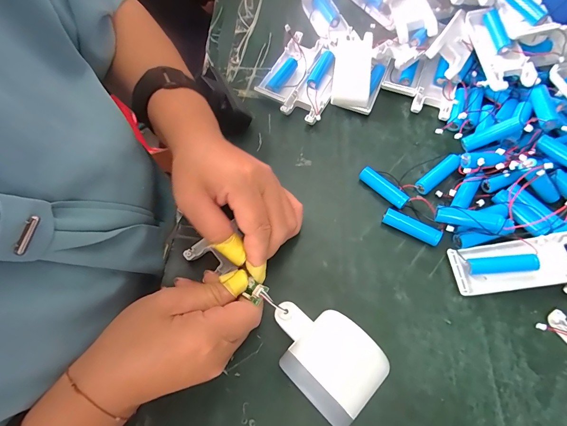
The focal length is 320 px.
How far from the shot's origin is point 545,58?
0.33m

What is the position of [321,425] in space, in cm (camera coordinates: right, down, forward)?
(2.8, 15.5, 23.4)

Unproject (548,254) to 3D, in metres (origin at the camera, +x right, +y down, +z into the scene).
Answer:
(0.218, 0.034, 0.264)

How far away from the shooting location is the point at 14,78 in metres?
0.20

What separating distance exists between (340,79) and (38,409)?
14.61 inches

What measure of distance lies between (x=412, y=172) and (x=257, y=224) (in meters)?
0.18

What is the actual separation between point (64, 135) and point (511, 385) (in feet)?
1.22

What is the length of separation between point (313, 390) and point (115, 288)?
0.553ft

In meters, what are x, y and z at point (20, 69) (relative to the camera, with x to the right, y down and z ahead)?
(-0.169, -0.092, 0.205)

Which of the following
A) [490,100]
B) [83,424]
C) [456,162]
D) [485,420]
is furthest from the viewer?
[490,100]

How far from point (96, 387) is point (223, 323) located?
8.4 cm

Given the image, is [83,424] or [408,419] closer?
[83,424]

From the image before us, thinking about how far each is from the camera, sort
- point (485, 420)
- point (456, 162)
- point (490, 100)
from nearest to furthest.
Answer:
point (485, 420) < point (456, 162) < point (490, 100)

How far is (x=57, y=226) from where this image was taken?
211 mm

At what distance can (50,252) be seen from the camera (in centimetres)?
20.8

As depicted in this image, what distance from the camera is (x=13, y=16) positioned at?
0.670ft

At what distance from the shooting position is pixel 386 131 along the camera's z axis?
0.34m

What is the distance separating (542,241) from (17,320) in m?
0.38

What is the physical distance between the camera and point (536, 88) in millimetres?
311

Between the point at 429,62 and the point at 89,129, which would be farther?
the point at 429,62

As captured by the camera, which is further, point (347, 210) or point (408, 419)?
point (347, 210)

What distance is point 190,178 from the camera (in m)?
0.24

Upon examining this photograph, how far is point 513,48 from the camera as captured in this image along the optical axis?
325 mm
